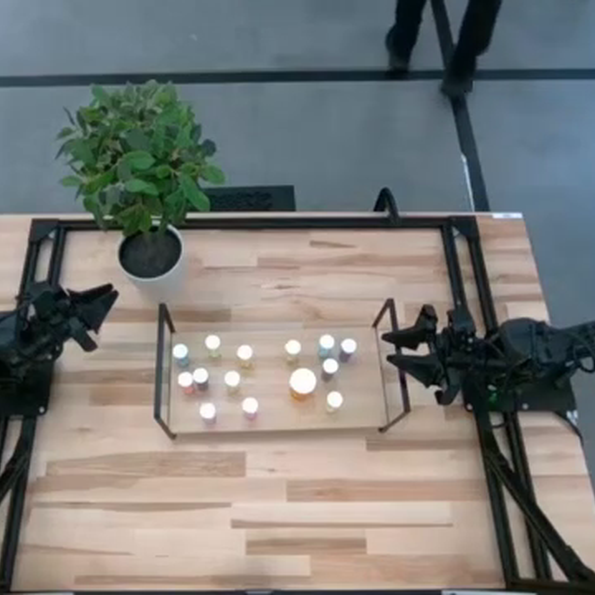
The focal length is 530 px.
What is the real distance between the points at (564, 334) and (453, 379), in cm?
24.3
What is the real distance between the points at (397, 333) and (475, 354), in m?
0.123
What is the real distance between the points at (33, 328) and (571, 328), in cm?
88.2
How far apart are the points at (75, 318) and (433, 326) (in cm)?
58.4
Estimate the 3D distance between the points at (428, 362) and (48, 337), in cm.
60.8
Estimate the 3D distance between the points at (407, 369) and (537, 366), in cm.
19.7
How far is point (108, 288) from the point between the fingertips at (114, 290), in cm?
1.7
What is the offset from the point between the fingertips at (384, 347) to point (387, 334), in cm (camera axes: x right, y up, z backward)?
0.9, 2.0, -1.6
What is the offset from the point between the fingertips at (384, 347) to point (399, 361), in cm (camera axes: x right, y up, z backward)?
1.6, -1.8, 2.7
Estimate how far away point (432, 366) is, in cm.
81.3
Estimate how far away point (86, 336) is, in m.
0.823
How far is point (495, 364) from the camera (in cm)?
83.5
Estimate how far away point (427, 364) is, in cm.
81.3
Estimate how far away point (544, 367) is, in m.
0.832
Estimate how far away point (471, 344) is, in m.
0.789
